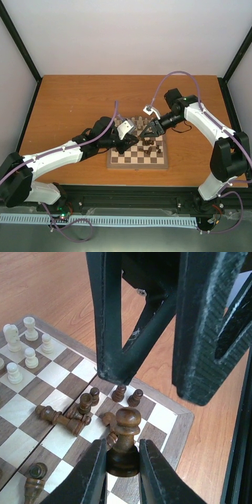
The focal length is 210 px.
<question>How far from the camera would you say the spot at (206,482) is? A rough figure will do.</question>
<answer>26 centimetres</answer>
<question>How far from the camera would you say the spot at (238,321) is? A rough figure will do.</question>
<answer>7 centimetres</answer>
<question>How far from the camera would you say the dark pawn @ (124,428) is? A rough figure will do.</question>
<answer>8 centimetres</answer>
